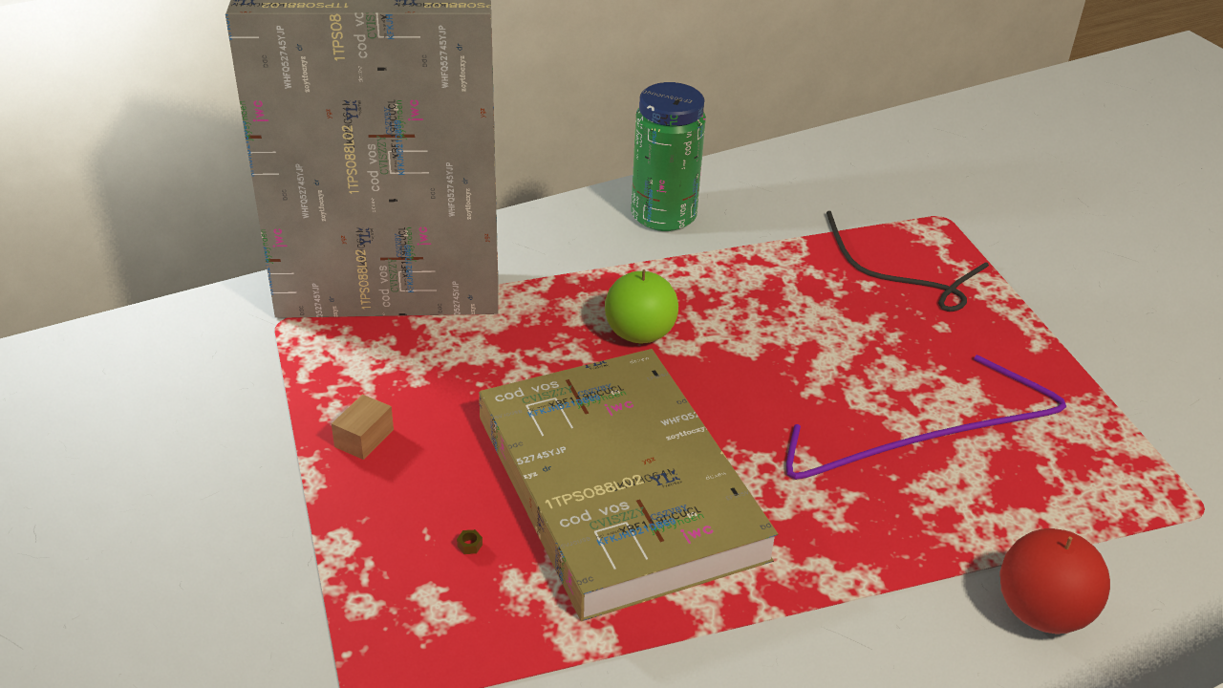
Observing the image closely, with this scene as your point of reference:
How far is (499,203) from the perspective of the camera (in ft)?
5.040

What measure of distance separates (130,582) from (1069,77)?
118.9 centimetres

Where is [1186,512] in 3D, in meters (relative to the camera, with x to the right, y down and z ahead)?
(0.443, 0.130, 1.013)

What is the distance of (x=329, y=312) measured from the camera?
1.158m

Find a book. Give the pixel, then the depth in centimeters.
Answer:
(623, 483), 97.6 centimeters

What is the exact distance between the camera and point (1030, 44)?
1.821 metres

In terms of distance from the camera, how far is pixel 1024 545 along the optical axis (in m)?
0.906

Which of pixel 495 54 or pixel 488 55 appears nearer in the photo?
pixel 488 55

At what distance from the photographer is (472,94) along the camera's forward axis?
3.382ft

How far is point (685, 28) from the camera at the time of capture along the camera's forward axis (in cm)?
151.7

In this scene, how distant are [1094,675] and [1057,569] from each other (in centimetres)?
8.0

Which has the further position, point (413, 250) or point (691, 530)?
point (413, 250)

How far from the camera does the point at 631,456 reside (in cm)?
99.8

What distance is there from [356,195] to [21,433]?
1.062ft

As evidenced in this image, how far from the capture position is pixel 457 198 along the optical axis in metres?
1.091

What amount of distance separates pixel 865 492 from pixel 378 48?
50.5 cm

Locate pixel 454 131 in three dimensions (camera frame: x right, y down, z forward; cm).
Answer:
(-12.6, -17.0, 105.1)

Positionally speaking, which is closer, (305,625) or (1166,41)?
(305,625)
